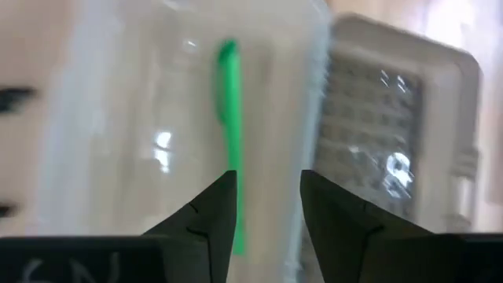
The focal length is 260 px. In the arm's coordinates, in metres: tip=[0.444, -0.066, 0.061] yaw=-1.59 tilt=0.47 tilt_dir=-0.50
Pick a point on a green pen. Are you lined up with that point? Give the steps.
Green pen: at (229, 118)
Going straight down, the gripper lands at: (243, 174)
Gap right in the picture ≈ -0.012 m
Gap up in the picture ≈ 0.037 m
Picture right, in the arm's axes = (cos(yaw), sin(yaw)) = (cos(-1.59), sin(-1.59)) = (-0.019, -1.000)
Picture up, in the arm's axes = (-sin(yaw), cos(yaw)) = (1.000, -0.019)
Move = gap right * picture right + gap up * picture up = -0.012 * (-0.019, -1.000) + 0.037 * (1.000, -0.019) = (0.037, 0.011) m
Goal = tip + move = (0.444, -0.066) + (0.037, 0.011) = (0.481, -0.055) m
Length of the move = sqrt(0.037^2 + 0.011^2) = 0.039 m
Lined up (within 0.02 m)? 0.039 >= 0.02, so no
